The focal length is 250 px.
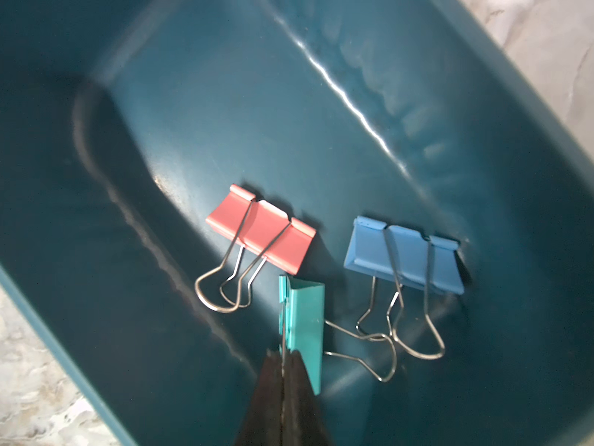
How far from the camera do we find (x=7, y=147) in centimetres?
10.5

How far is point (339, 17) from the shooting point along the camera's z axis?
0.343ft

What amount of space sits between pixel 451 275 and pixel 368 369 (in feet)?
0.205

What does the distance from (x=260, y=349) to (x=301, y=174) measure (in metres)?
0.096

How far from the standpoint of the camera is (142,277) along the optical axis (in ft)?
0.420

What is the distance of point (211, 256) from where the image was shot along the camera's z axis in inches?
5.60

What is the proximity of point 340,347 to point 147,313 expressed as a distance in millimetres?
102

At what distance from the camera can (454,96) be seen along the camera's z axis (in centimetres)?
8.6

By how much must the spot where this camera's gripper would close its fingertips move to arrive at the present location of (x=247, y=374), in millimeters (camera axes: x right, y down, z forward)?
(-24, 30, 46)

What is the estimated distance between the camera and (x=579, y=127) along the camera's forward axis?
132mm

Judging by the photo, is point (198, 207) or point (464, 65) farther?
point (198, 207)

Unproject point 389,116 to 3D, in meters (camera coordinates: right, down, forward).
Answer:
(0.044, -0.047, 0.122)

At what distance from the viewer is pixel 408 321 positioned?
0.136 m

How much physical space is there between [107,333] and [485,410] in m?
0.145

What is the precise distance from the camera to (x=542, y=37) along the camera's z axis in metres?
0.131

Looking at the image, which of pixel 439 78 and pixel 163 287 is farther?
pixel 163 287

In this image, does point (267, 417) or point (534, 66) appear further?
point (534, 66)

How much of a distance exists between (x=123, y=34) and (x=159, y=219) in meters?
0.096

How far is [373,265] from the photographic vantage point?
4.69 inches

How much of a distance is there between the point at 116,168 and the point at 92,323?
0.085m

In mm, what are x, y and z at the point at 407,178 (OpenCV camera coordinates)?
(57, -21, 134)

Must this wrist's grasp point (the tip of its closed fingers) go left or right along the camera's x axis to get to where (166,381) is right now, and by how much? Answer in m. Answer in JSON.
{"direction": "left", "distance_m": 0.052}

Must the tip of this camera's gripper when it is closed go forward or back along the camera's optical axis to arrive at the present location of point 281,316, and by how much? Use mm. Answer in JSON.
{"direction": "forward", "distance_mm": 44}

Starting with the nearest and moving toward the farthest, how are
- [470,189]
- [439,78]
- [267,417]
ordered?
[267,417] → [439,78] → [470,189]

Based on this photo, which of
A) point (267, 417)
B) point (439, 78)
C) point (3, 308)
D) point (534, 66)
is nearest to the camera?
point (267, 417)

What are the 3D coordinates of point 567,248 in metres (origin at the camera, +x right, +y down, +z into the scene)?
(0.085, 0.007, 0.083)

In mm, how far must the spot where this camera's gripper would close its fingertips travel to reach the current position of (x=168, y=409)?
52
